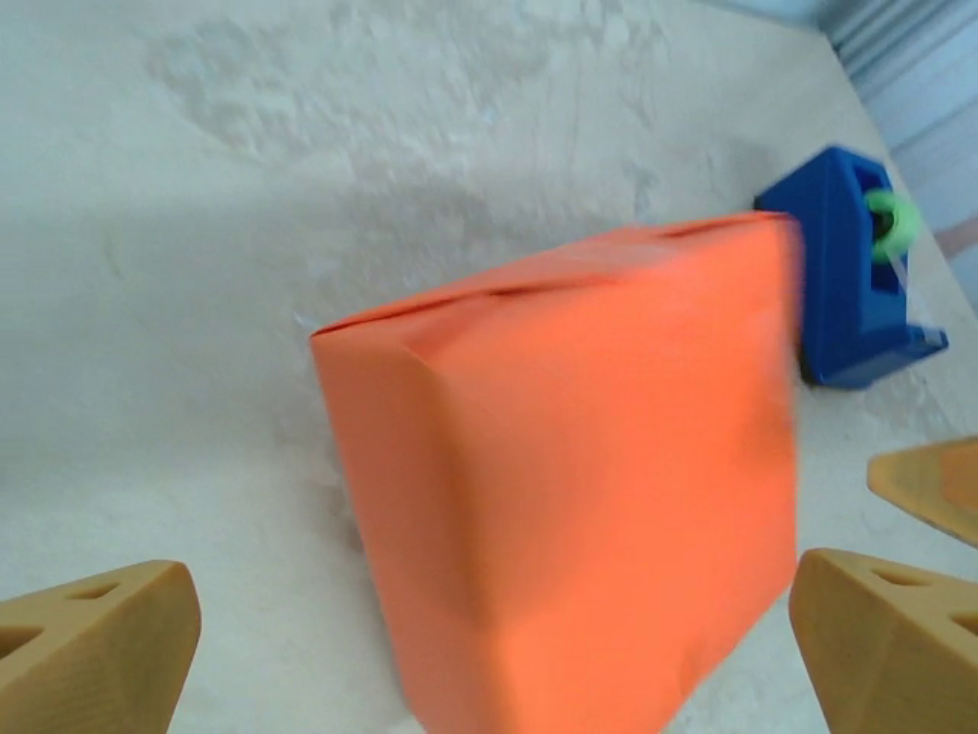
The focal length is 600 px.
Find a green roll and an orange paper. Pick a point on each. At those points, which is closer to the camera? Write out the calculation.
Green roll: at (897, 222), depth ~ 37.4 cm
Orange paper: at (561, 421), depth ~ 14.4 cm
Depths: 14.4 < 37.4
Closer: orange paper
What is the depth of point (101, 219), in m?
0.23
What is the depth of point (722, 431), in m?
0.19
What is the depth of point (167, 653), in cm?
8.8
